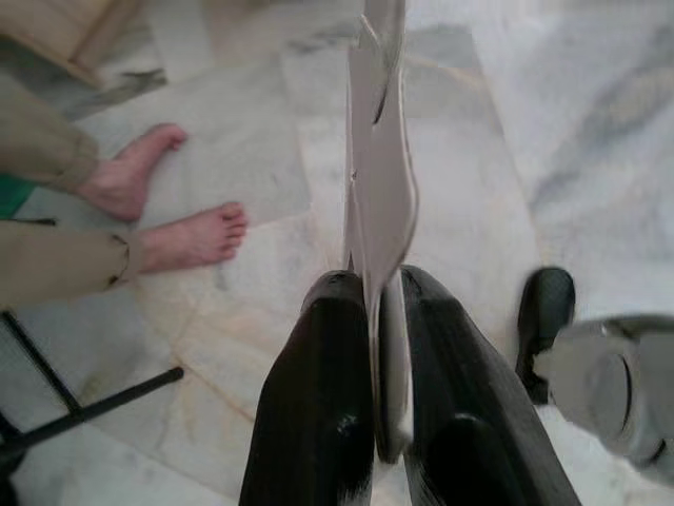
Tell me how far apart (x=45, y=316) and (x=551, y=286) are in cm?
92.3

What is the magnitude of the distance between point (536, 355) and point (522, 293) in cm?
10.1

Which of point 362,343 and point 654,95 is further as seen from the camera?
point 654,95

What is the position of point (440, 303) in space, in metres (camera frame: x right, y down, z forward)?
(0.016, 0.008, 0.069)

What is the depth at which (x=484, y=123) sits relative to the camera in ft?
2.218

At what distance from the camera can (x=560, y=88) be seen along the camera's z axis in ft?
2.169

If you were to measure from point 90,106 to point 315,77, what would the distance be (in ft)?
1.582

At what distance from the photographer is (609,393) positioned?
297 mm

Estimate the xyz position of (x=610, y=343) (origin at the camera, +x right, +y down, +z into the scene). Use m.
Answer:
(0.195, 0.065, 0.306)

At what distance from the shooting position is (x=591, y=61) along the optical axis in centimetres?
65.8

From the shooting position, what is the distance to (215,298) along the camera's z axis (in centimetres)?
74.0

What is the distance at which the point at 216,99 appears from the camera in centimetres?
80.6

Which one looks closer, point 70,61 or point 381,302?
point 381,302

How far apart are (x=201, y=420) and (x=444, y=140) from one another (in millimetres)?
615

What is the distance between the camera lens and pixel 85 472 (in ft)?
2.579

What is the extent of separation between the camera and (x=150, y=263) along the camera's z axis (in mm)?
707

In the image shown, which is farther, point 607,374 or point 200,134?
point 200,134

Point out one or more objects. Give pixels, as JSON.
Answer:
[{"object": "thin white sheet", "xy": [380, 179]}]
